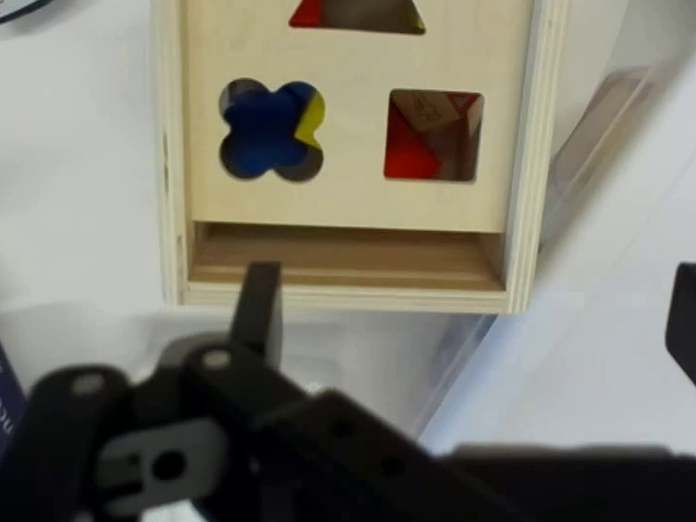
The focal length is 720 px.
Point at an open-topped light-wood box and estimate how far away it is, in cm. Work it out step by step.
Position in the image: (357, 114)
Opposite edges: (154, 82), (554, 82)
Apparent size = 554 - 154 = 400 px
Actual size ~ 13.9 cm
Depth = focal length * actual size / apparent size = 720 * 13.9 / 400 = 25.0 cm
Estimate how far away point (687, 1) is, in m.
0.376
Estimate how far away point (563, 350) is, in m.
0.306
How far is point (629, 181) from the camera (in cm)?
28.0
